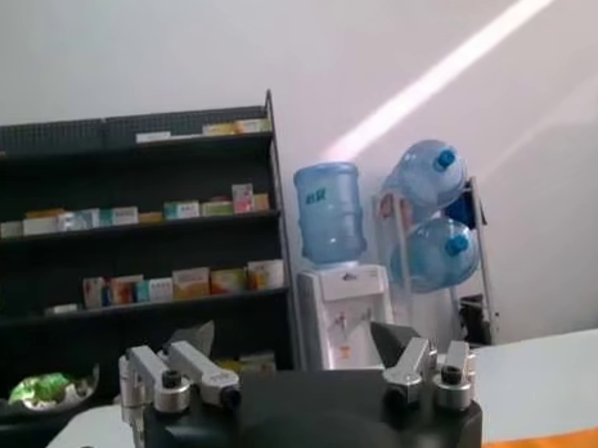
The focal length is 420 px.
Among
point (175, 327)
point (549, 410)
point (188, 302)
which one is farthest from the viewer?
point (175, 327)

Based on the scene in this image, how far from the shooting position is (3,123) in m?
1.779

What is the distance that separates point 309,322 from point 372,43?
1.372 meters

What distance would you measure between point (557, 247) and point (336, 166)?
132.1 cm

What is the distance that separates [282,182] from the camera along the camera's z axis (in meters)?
1.987

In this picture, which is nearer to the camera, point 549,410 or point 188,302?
point 549,410

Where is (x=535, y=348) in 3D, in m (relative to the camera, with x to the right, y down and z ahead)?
(0.361, 0.191, 0.658)

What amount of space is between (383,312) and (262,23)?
142.2 centimetres

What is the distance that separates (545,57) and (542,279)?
113.6cm

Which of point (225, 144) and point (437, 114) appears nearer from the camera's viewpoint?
point (225, 144)

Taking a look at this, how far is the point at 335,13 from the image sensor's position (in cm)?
205.2

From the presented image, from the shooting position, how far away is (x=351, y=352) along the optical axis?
1618mm

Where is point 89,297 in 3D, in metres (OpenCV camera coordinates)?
(-0.893, 0.311, 1.742)

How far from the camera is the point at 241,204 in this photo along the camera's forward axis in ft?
5.764

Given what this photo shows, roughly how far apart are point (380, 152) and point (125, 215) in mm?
1197

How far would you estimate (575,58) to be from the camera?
225.5cm

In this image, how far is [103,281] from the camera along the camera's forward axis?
1.746 meters

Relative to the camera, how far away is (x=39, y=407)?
4.840 ft

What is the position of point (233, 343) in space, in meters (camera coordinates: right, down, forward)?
(-0.291, 0.525, 1.837)

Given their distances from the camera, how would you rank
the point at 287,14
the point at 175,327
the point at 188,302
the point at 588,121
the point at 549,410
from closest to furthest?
1. the point at 549,410
2. the point at 188,302
3. the point at 175,327
4. the point at 287,14
5. the point at 588,121

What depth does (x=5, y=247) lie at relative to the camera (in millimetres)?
1685

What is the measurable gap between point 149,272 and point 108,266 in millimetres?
178

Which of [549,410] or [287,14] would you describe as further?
[287,14]
